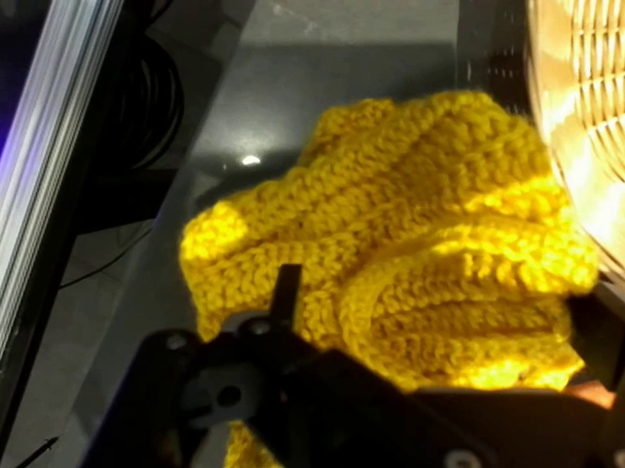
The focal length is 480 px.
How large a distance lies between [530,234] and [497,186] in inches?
0.71

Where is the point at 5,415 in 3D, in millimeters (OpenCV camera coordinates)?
(-223, 132, 364)

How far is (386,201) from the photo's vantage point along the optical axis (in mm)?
167

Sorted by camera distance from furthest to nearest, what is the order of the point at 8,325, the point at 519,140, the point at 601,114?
1. the point at 8,325
2. the point at 601,114
3. the point at 519,140

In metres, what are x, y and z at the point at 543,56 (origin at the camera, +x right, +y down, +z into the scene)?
(0.080, -0.061, 0.160)

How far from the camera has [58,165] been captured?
31.9 cm

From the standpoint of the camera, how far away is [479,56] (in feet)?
0.692

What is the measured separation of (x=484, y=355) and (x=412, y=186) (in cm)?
6.0

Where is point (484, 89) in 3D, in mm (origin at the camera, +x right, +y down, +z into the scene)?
(78, -66, 213)

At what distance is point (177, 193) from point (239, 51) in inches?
2.97

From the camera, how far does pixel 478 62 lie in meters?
0.211

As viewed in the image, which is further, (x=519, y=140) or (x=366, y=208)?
(x=366, y=208)

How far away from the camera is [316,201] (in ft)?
0.573

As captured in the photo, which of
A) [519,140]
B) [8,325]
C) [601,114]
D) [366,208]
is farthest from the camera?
[8,325]

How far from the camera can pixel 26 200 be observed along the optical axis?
31.0 cm

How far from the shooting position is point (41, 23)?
0.313 meters

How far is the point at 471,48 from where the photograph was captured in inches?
8.31

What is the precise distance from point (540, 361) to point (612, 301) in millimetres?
29

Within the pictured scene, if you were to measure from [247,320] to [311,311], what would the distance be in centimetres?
5.6

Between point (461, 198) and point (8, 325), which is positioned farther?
point (8, 325)

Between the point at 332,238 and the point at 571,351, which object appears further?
the point at 332,238

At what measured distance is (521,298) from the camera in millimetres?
141
